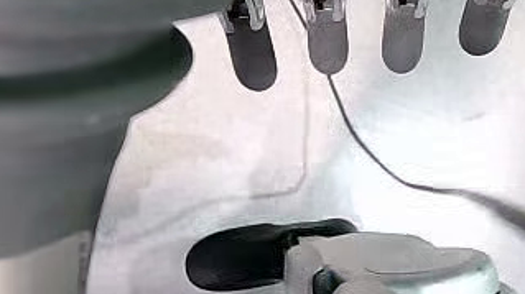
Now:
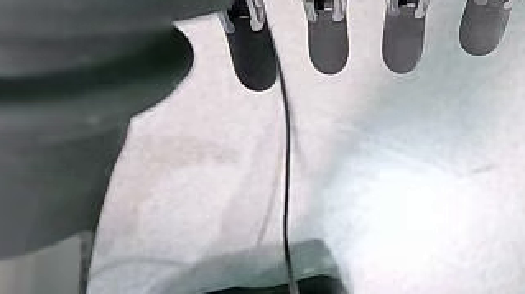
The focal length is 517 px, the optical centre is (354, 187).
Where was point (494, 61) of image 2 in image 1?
hidden
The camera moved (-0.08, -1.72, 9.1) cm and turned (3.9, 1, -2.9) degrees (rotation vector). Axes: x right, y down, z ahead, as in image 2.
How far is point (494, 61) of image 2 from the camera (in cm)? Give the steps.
Match in image 1: hidden, so can't triangulate
Depth ≈ 61.4 cm
